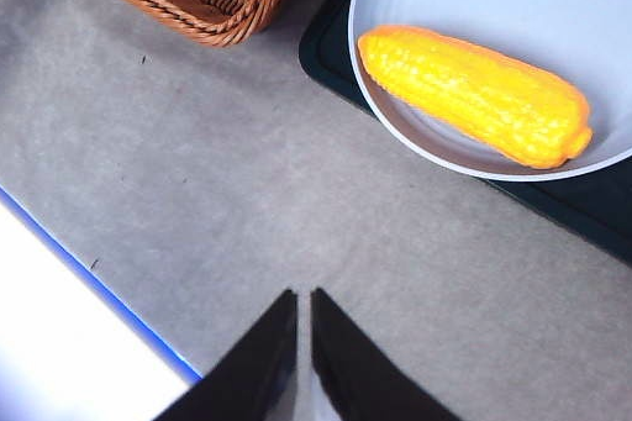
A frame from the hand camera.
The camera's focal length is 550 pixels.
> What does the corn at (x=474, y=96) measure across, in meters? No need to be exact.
about 0.05 meters
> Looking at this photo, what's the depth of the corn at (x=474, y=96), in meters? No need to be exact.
about 0.29 meters
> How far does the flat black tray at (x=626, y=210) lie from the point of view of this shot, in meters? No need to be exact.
about 0.29 meters
